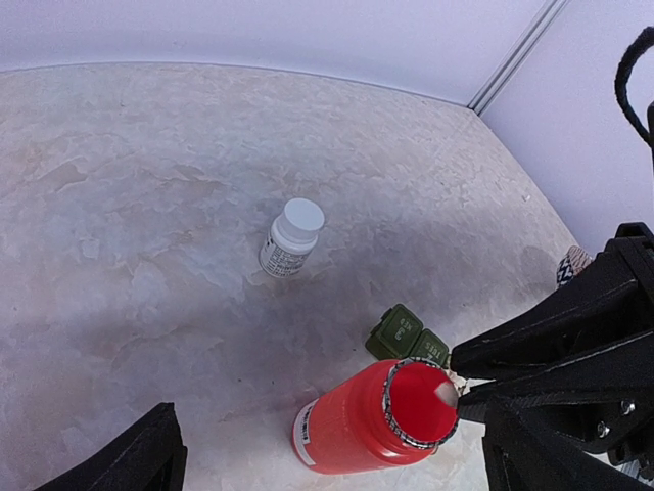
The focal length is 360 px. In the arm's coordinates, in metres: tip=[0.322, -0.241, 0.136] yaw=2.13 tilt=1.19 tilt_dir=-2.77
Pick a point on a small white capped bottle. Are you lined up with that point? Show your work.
Small white capped bottle: at (291, 237)
Spot straight below the gripper: (243, 460)
Gap right in the picture ≈ 0.009 m
Gap up in the picture ≈ 0.137 m
Picture right, in the arm's axes = (cos(yaw), sin(yaw)) = (cos(2.13), sin(2.13)) = (-0.531, 0.848)
Picture up, in the arm's axes = (-sin(yaw), cos(yaw)) = (-0.848, -0.531)
Move = gap right * picture right + gap up * picture up = 0.009 * (-0.531, 0.848) + 0.137 * (-0.848, -0.531) = (-0.121, -0.065) m
New position = tip + move = (0.322, -0.241) + (-0.121, -0.065) = (0.201, -0.306) m
Distance to move = sqrt((-0.121)^2 + (-0.065)^2) = 0.137 m
Lined up (within 0.02 m)? 0.137 >= 0.02, so no
